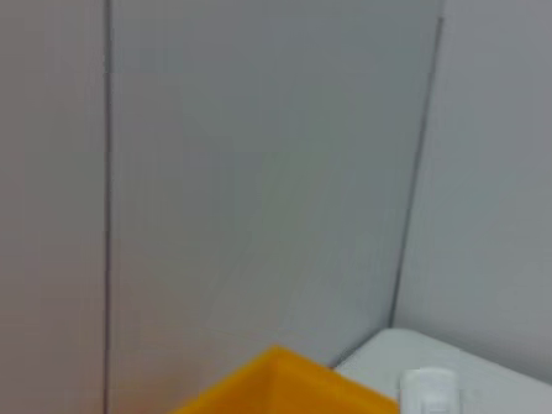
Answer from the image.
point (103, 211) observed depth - 14.4in
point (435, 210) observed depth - 28.9in
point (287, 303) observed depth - 22.3in
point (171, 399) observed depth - 18.3in
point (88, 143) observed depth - 13.5in
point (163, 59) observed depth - 14.6in
